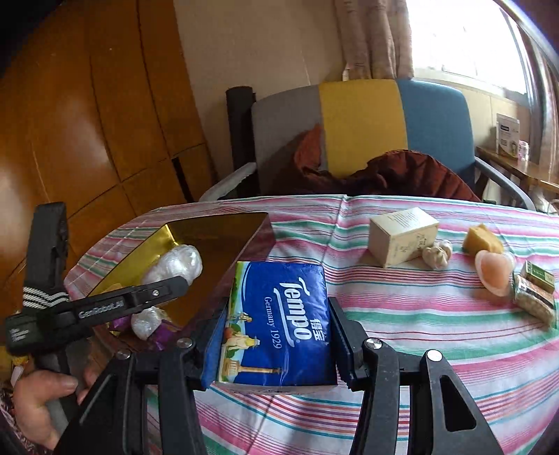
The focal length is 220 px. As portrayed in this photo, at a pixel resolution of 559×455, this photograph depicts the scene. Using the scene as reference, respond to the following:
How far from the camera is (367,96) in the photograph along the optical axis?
2.374ft

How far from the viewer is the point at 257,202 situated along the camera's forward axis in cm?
53.2

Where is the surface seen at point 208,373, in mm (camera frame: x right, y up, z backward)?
(-26, -48, -67)

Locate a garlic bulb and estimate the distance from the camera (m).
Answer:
[437,254], 0.224 m

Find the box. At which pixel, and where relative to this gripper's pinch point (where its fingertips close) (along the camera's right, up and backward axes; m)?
(210,238), offset (-0.140, 0.049, -0.296)

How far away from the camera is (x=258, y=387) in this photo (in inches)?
2.94

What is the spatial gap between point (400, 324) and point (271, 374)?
171 millimetres

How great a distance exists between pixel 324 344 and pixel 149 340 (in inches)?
7.87

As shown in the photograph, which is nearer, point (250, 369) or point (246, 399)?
point (250, 369)

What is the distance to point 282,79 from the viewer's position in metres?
0.977

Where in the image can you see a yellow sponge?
(484, 240)

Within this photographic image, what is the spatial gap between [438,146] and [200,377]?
1062 millimetres

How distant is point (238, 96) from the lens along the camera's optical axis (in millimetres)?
995

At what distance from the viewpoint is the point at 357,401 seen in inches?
5.28

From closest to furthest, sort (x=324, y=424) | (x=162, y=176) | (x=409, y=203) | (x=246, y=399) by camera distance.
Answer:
1. (x=324, y=424)
2. (x=246, y=399)
3. (x=409, y=203)
4. (x=162, y=176)

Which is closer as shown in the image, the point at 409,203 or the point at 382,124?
the point at 409,203

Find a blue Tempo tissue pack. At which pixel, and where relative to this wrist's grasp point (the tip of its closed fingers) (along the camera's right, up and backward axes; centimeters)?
[280,322], offset (0.0, 0.1, 3.6)

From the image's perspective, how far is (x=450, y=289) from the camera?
0.197 metres

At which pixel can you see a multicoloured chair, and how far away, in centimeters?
(363, 126), 78.0 centimeters

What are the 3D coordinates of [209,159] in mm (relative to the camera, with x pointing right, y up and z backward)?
(-493, 606, -1403)

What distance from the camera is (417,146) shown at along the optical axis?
71.7 cm

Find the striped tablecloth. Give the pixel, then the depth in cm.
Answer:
(402, 315), 19.3 cm

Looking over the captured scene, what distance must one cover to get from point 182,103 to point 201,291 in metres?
1.368
